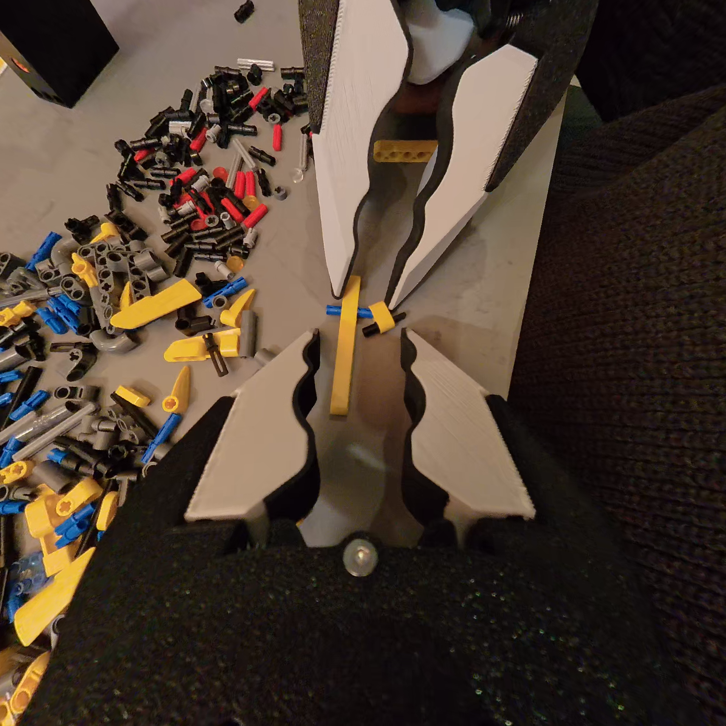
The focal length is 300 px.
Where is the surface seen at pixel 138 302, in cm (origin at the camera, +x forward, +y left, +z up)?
(14.6, 10.8, 2.9)

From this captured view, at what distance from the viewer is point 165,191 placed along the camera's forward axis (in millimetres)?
176

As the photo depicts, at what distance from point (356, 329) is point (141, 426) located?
11.0 cm

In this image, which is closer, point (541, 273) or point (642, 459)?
point (642, 459)

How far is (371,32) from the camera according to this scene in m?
0.097

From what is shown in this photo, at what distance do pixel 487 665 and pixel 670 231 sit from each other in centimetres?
15.5

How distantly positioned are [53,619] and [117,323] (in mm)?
121

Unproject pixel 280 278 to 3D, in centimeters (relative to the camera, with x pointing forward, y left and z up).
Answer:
(16.4, 4.4, 4.5)

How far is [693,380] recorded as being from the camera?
0.097 meters

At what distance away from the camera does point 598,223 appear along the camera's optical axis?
0.482 feet

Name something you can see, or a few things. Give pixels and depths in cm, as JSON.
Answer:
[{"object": "dark knitted sleeve", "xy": [628, 353], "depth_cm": 11.4}, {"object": "blue pin", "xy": [334, 310], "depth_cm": 15.4}, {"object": "short yellow connector", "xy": [382, 316], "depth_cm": 15.2}, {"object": "long yellow beam", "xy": [345, 345], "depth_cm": 15.1}]

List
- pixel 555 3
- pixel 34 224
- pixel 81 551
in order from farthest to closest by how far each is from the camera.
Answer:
pixel 34 224 > pixel 81 551 > pixel 555 3

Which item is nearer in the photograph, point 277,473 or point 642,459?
point 277,473

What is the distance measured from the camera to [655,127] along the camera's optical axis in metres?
0.172

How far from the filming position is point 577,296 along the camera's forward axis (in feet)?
0.454

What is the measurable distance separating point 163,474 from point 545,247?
200 mm

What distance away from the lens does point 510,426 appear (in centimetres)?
8.3

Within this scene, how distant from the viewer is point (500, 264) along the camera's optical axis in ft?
0.544
